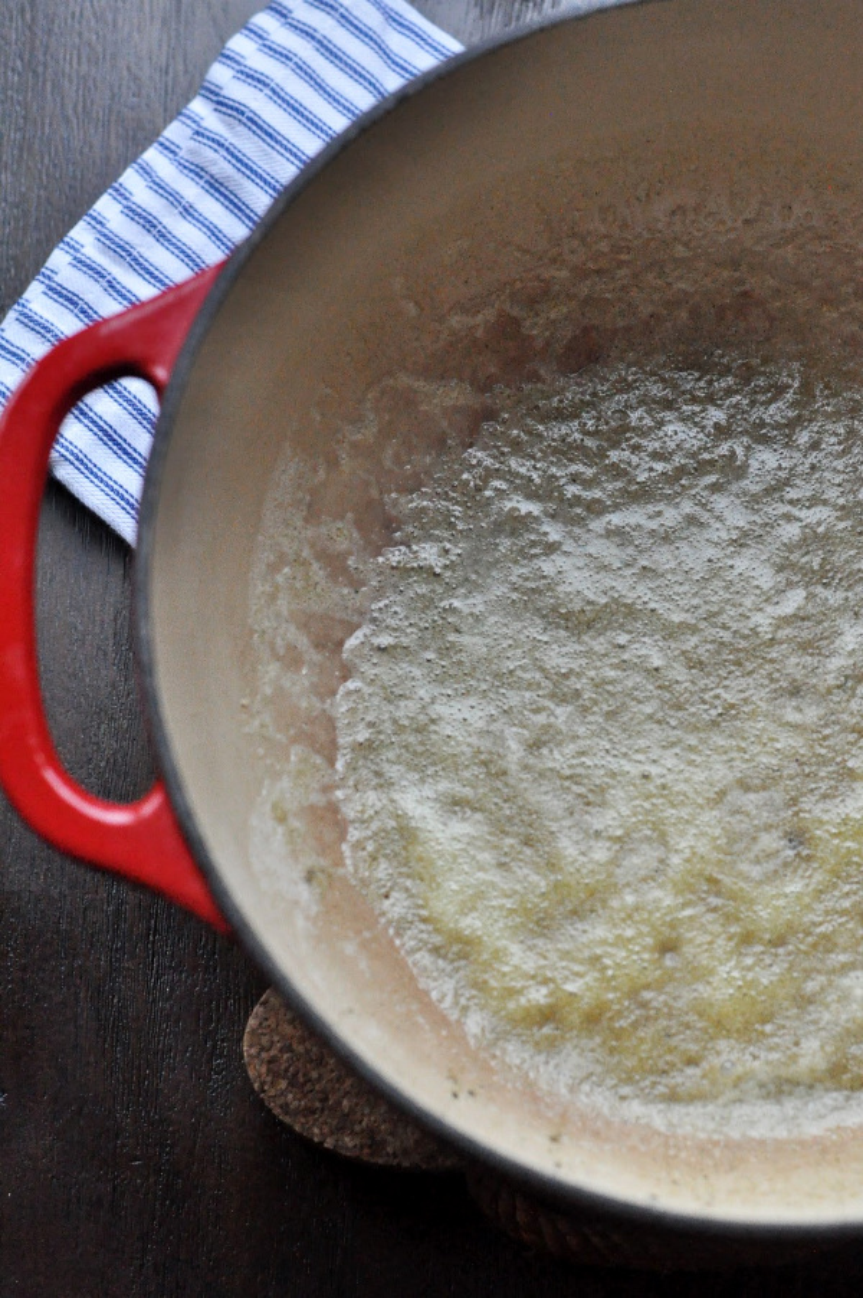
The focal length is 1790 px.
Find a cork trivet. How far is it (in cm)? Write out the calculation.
Location: (412, 1149)
Edges: (243, 1054), (809, 1257)
Span in the image = √((809 - 243)² + (1257 - 1054)²) = 601 px
Actual span ≈ 15.0 cm
Depth = focal length · actual span / span in the image = 1790 · 15.0 / 601 = 44.7 cm
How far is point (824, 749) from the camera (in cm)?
46.6
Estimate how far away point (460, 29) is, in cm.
48.9
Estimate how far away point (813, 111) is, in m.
0.451
